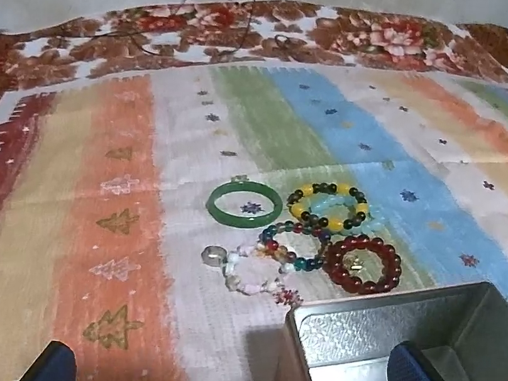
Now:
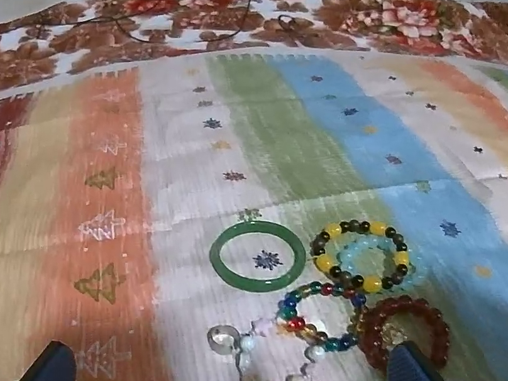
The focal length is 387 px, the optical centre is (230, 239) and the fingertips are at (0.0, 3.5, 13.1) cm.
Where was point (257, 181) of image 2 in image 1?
[248, 158]
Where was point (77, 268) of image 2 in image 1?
[99, 212]
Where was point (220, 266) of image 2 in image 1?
[214, 211]
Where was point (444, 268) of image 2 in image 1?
[400, 220]
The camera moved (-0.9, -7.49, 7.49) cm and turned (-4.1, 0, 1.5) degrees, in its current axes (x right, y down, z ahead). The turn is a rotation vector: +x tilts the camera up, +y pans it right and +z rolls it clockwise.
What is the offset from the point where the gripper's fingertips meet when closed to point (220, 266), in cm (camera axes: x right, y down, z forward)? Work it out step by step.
Same point in image 1: (214, 211)
Lens distortion: small
With the camera's turn undone = (214, 211) rotated by (4.1, 0, -1.5) degrees = (213, 183)
Disparity in y = 183 - 266 = -83 px
Pixels from centre = 183 - 239 = -56 px
Depth = (focal length · move down - pixels from centre · move ahead) / disparity = (387 · (-7.49) - (-56) · 7.49) / (-83) = (-2898.63 - (-419.44)) / (-83) = -2479.19 / (-83) = 29.9 cm
Right of the camera = (x - centre x) · depth / focal length = (220 - 230) · 29.9 / 387 = -0.8 cm
Down from the camera = (y - centre y) · depth / focal length = (266 - 239) · 29.9 / 387 = 2.1 cm
From the fingertips = (right, down, depth) - fingertips = (-0.8, 2.1, 29.9) - (0.0, 3.5, 13.1) = (-0.8, -1.4, 16.8) cm
Is that point where the fingertips would close? no
